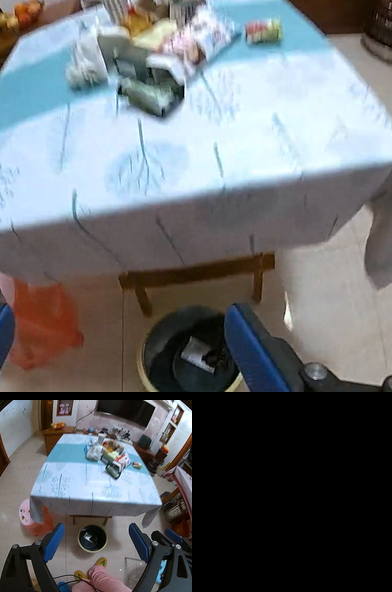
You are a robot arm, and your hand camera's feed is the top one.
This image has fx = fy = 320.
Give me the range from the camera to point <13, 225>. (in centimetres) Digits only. 34.1
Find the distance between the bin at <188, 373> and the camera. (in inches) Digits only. 30.5
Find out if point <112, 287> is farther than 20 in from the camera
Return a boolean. true
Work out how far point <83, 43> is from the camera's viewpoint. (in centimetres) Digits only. 43.4
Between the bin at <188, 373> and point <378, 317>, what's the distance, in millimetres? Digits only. 585
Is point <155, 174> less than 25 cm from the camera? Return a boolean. false
